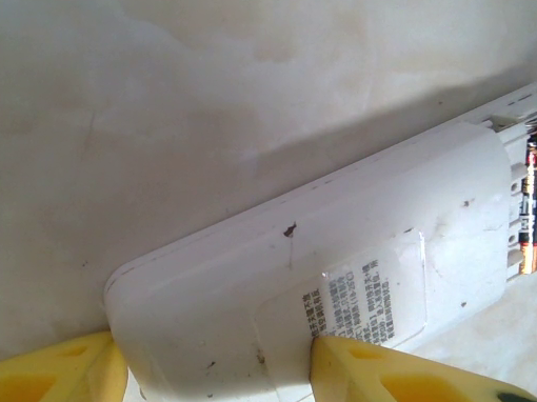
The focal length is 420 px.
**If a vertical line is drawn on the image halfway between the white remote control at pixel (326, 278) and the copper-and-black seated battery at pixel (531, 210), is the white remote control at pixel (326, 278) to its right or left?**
Left.

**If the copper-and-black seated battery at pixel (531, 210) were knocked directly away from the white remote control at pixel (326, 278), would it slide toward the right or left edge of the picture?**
Right.

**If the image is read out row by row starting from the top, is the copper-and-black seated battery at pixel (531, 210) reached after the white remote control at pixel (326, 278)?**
No.

